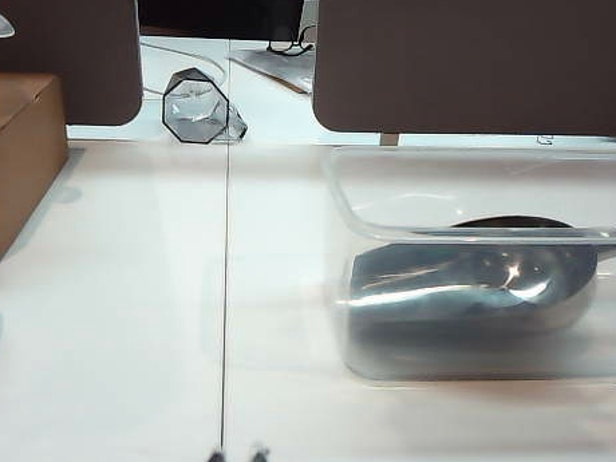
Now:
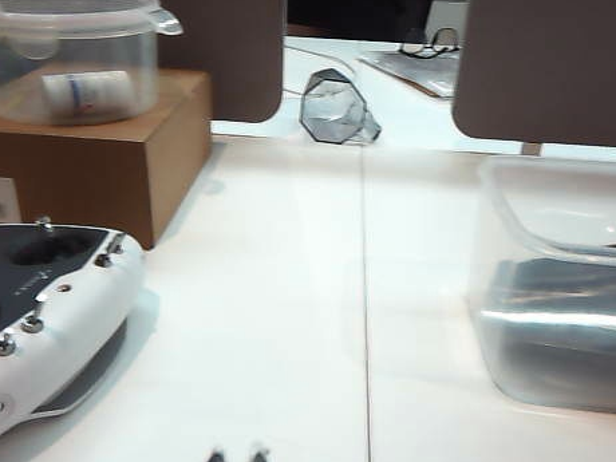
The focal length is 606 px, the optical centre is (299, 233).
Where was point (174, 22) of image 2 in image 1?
[5, 24]
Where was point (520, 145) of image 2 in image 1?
[379, 136]
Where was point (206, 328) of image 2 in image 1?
[55, 342]
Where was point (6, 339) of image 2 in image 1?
out of view
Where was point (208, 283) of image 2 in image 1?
[59, 295]
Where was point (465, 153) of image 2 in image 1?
[328, 146]
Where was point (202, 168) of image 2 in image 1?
[58, 175]
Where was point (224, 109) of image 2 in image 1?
[77, 113]
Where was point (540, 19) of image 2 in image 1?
[385, 15]
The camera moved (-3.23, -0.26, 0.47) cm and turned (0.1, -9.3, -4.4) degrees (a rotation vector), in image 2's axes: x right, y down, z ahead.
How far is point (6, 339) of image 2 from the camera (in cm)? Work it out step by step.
Same point in image 1: out of view, so can't triangulate
Depth by eye ~ 27.8 cm
